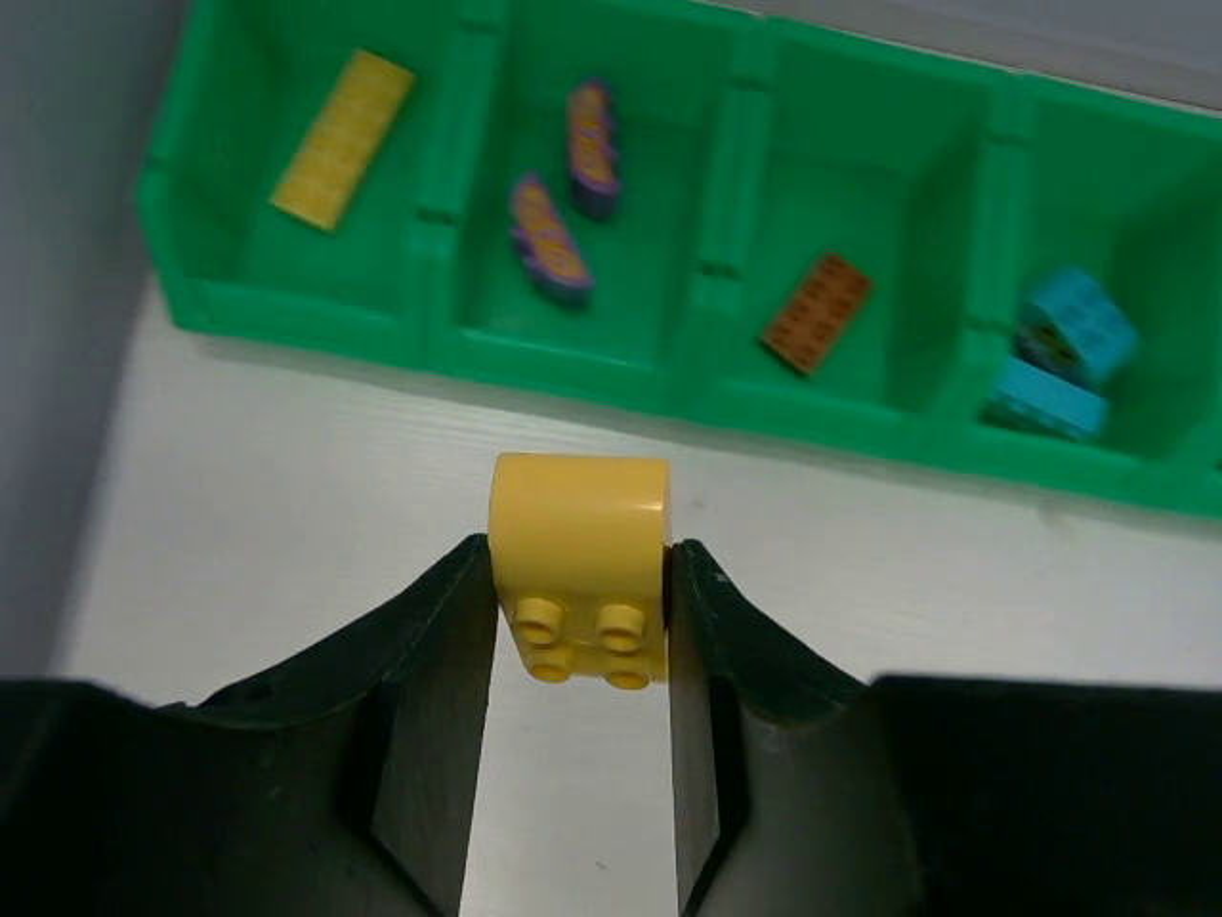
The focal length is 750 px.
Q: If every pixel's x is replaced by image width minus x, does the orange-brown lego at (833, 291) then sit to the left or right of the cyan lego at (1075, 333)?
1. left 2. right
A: 2
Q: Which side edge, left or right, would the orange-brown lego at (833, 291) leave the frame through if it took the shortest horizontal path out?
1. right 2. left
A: 1
